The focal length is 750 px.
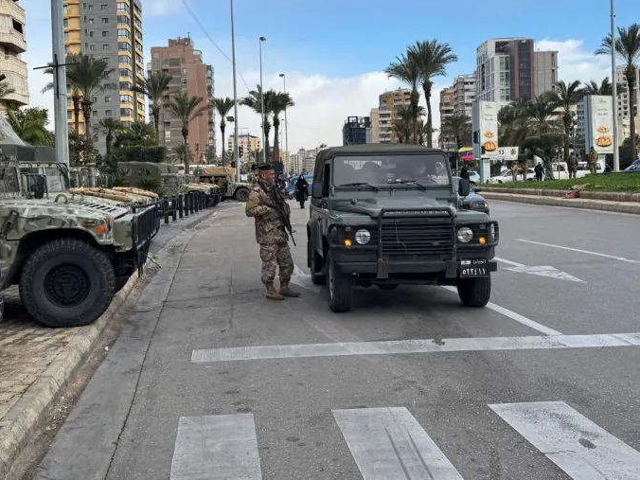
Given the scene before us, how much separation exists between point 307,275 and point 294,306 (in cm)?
287

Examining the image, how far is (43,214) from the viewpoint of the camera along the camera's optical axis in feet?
24.5

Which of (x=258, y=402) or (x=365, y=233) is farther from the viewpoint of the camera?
(x=365, y=233)

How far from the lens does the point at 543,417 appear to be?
16.5ft

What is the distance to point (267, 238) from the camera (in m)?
9.65

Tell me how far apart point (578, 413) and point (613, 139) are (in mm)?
40587

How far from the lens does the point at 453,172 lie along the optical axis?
10027 millimetres

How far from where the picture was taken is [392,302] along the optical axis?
9.41 metres

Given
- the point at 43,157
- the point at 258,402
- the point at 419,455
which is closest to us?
the point at 419,455

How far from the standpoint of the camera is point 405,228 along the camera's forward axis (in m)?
8.09

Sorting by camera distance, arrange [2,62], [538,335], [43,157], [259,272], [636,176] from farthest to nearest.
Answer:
[2,62] → [636,176] → [259,272] → [43,157] → [538,335]

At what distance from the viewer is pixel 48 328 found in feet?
24.9

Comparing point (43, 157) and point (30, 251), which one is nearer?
point (30, 251)

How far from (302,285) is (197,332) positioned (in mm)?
3378

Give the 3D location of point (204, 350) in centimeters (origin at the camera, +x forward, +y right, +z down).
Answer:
(702, -108, 103)

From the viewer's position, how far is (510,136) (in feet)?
267

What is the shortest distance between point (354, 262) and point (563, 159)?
255 feet

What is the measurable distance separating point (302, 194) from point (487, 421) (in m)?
16.7

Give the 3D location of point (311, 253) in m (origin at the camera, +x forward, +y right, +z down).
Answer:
(11.31, -0.13, 0.19)

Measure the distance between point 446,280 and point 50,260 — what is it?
13.9 ft

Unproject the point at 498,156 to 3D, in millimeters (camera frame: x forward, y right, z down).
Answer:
(67919, 15570, -7416)

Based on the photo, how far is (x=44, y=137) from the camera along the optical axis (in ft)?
111
